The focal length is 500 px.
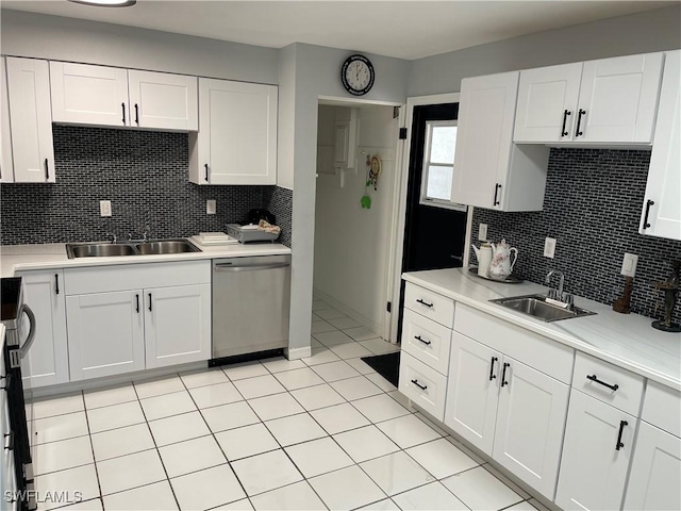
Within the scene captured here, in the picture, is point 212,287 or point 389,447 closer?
point 389,447

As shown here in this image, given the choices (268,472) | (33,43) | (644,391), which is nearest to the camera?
(644,391)

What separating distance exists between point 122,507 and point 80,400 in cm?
115

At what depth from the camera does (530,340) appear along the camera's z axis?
7.70 feet

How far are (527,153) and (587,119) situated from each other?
1.57ft

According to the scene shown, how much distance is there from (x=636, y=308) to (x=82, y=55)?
3526mm

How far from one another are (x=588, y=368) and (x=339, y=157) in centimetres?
329

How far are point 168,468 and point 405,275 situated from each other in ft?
5.60

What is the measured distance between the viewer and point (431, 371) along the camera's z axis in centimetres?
300

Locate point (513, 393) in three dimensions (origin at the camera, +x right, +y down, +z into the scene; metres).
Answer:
(0.84, 0.67, 2.45)

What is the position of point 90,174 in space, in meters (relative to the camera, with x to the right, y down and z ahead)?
(-1.78, -0.58, 3.59)

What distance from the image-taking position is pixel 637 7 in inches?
93.2

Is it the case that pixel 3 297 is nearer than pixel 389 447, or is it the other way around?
pixel 3 297

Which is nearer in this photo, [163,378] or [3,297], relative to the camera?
[3,297]

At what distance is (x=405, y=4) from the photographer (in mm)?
2518

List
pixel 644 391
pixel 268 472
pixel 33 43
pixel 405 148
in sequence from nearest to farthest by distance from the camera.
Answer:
pixel 644 391 < pixel 268 472 < pixel 33 43 < pixel 405 148

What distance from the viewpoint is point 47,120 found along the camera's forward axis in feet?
10.3

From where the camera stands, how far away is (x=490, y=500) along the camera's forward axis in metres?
2.44

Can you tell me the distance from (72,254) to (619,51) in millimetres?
3357

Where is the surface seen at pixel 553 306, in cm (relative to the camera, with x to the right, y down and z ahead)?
(113, 27, 266)

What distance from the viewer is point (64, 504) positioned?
2.28m

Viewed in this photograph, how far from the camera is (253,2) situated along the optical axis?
262cm

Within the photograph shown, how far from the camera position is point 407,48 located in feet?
11.6
